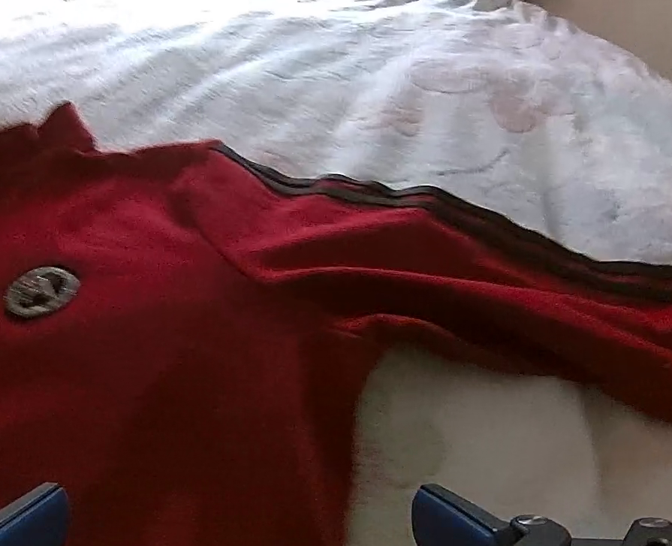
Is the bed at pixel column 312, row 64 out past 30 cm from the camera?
yes
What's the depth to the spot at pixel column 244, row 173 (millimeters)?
roughly 296 mm
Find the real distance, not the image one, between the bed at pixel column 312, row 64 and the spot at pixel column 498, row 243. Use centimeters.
roughly 33.1 cm
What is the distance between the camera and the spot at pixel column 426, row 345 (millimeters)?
roughly 206 mm
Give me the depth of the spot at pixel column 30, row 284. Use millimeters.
roughly 215 mm
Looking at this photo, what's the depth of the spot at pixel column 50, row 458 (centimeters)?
roughly 15.1 cm
